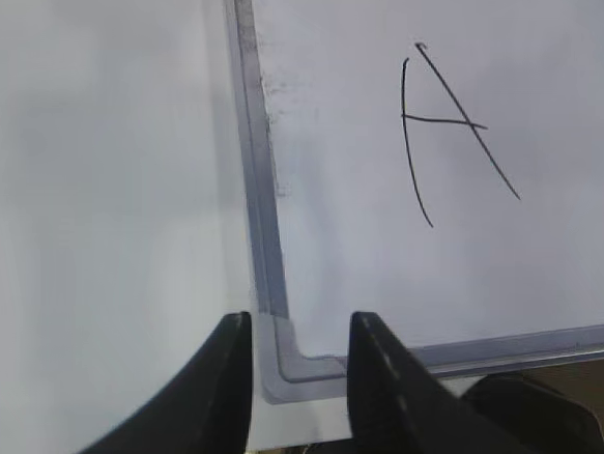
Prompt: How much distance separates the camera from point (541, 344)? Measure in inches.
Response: 12 in.

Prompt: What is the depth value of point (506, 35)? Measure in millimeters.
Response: 344 mm.

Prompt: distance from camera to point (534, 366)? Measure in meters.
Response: 0.29 m.

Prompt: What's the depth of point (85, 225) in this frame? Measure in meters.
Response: 0.30 m.

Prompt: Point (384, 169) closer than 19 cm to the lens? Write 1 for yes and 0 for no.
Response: 0

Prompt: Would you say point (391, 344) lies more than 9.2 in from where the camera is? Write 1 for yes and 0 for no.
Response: 0

